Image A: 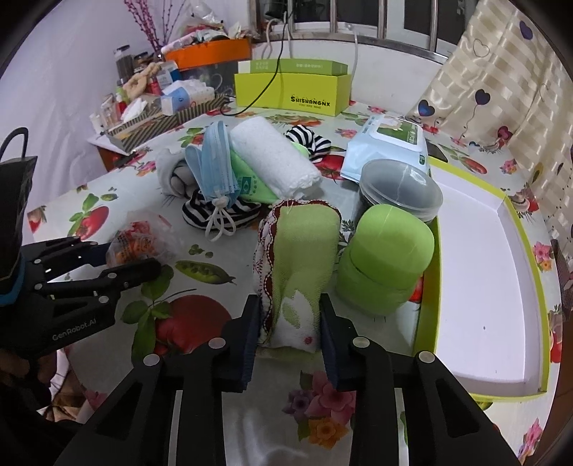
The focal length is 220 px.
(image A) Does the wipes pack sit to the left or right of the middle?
right

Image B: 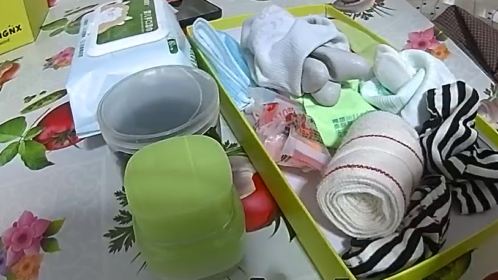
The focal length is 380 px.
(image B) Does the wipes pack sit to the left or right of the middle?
left

